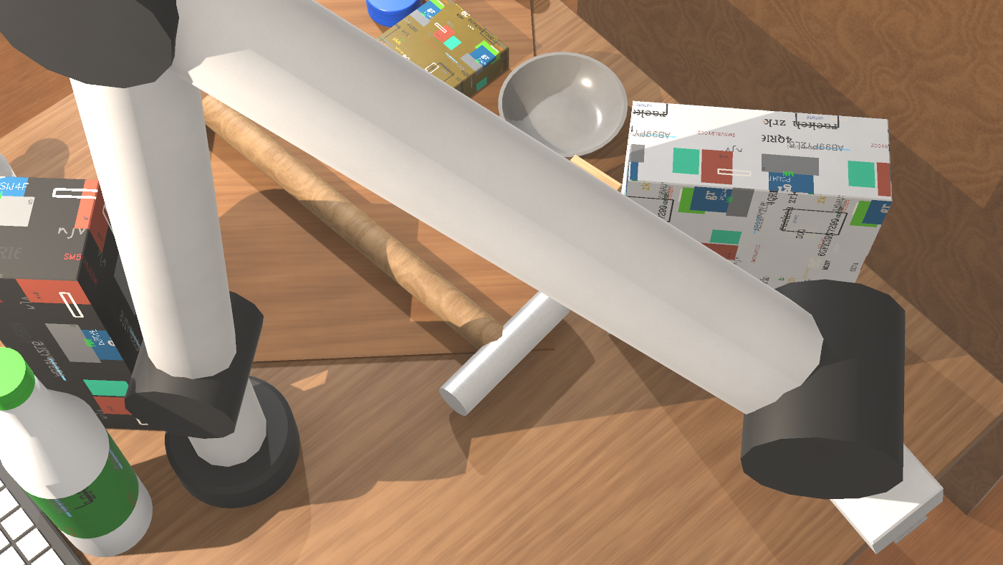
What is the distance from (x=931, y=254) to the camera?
1.35 m

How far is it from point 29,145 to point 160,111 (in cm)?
57.8

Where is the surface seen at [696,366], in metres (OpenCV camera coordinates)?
(0.080, 0.035, 0.559)

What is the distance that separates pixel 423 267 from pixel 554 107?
0.19 m

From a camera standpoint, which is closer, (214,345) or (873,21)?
(214,345)

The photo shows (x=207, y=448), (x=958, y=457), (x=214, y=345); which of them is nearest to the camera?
(x=214, y=345)

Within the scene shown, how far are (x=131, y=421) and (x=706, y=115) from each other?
0.45 m

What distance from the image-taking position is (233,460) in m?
0.91

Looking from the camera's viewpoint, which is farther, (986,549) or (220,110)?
(986,549)

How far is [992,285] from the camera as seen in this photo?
51.47 inches

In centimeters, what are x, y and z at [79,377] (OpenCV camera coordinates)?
(-27.5, 6.2, 88.8)

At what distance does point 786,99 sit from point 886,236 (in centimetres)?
17.4

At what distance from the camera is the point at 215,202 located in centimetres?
66.9

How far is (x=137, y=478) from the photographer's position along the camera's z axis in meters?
0.91

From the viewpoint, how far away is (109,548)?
2.983 feet

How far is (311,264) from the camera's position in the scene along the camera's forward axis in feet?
3.37

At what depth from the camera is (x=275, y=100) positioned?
50.6 cm
